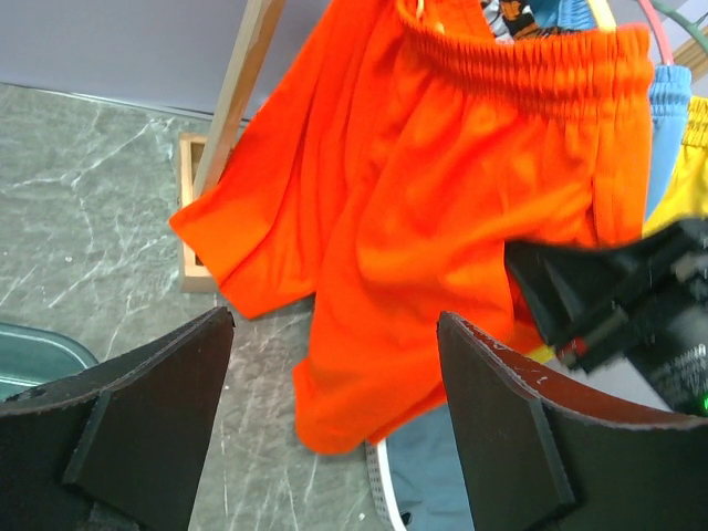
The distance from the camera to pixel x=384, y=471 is 515 mm.
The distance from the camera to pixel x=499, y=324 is 305 mm.
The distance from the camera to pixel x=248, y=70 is 399 mm.
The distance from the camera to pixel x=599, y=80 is 230 mm.
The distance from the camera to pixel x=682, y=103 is 388 mm.
